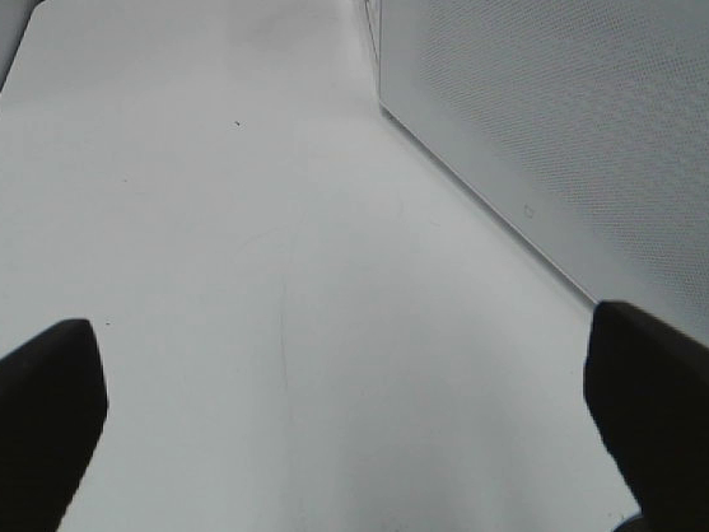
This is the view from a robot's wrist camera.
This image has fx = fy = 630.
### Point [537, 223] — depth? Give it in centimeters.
41.9

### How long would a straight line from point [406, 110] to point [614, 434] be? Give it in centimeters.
41.0

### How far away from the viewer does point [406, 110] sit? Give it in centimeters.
49.7

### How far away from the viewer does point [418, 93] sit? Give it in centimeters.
47.0

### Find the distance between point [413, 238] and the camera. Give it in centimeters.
45.2

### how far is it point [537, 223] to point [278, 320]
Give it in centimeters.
18.3

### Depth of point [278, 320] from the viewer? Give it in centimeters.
41.4

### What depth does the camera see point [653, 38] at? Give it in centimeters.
28.3

